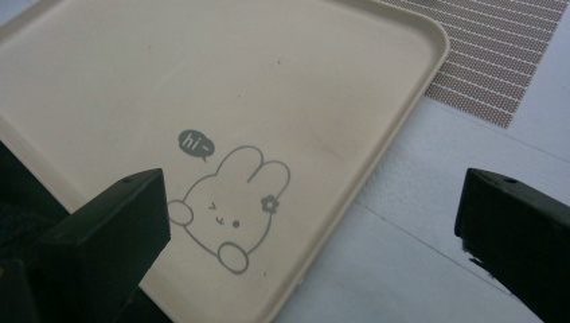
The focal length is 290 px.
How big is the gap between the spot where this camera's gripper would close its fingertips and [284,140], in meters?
0.093

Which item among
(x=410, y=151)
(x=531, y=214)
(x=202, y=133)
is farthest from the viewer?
(x=202, y=133)

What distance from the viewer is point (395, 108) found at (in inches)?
8.04

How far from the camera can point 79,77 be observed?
10.16 inches

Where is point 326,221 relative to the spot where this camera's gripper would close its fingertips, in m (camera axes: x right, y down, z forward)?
(0.016, 0.029, 0.061)

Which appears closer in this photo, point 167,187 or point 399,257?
point 399,257

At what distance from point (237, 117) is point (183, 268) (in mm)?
108

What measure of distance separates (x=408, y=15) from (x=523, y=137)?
4.88 inches

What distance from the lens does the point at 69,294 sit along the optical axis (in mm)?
56

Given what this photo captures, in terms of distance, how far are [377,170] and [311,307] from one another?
3.57 inches

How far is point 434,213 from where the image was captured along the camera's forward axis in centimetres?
17.1

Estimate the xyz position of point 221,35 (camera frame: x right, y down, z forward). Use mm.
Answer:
(-57, -112, 261)

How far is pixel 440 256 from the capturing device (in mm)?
160

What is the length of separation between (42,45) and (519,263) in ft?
1.285

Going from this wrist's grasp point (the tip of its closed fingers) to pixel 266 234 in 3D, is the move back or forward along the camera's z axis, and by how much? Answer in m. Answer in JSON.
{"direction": "forward", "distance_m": 0.062}

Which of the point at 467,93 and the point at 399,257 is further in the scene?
the point at 467,93

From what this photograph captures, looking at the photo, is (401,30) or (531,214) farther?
(401,30)

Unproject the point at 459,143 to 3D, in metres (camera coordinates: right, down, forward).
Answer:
(0.114, -0.012, 0.189)

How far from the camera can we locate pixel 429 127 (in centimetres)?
19.7

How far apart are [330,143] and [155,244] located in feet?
0.457

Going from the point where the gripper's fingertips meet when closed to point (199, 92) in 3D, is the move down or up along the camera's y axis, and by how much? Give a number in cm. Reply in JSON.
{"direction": "up", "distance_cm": 6.2}

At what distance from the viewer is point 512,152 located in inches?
7.19

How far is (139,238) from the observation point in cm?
7.3

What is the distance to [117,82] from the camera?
0.819 ft

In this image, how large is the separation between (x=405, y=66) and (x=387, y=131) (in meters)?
0.061

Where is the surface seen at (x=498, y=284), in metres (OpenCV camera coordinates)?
(0.111, 0.064, 0.151)

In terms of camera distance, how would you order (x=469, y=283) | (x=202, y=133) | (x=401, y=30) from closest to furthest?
1. (x=469, y=283)
2. (x=202, y=133)
3. (x=401, y=30)
